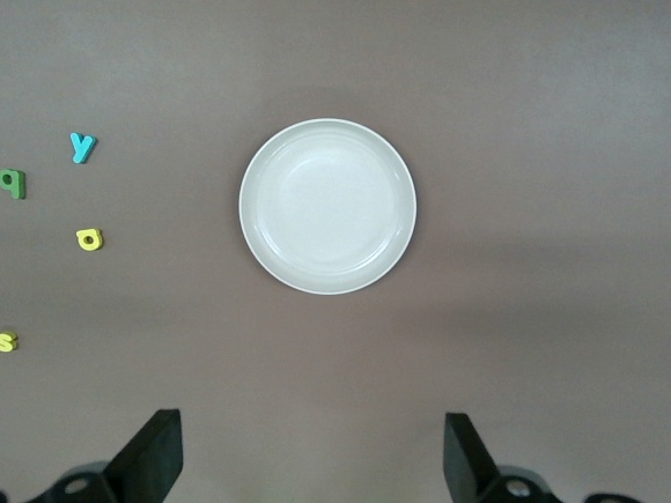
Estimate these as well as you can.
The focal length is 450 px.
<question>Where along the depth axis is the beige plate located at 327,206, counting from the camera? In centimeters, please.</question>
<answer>52.2</answer>
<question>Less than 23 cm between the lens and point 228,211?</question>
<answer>No</answer>
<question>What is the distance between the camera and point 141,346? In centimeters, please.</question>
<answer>57.2</answer>
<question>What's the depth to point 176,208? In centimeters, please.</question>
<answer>52.8</answer>
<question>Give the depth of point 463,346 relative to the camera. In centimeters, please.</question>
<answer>56.6</answer>
